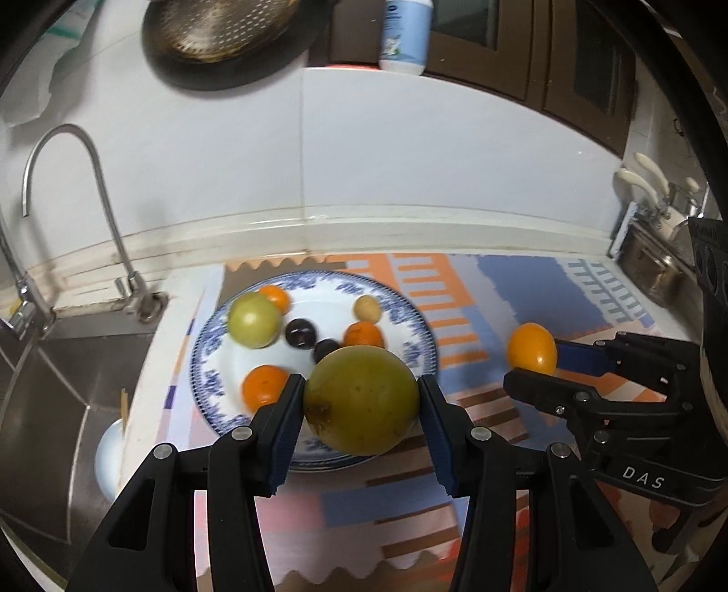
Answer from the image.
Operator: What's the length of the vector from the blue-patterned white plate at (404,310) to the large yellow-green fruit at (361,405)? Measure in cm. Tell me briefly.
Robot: It's about 19.0 centimetres.
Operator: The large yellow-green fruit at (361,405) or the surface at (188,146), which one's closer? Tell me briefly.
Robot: The large yellow-green fruit at (361,405) is nearer.
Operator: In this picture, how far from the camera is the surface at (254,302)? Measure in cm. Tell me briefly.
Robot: Around 22.3 centimetres.
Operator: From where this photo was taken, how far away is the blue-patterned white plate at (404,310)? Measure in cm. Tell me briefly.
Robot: I'd say 27.9 centimetres.
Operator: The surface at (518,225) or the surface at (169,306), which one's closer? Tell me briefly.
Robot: The surface at (169,306) is the nearer one.
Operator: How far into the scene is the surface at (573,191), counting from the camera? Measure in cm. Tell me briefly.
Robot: Depth: 38.6 centimetres.
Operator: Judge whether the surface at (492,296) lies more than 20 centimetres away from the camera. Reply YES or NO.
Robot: YES
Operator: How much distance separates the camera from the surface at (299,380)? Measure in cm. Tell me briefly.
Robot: I'd estimate 11.2 centimetres.
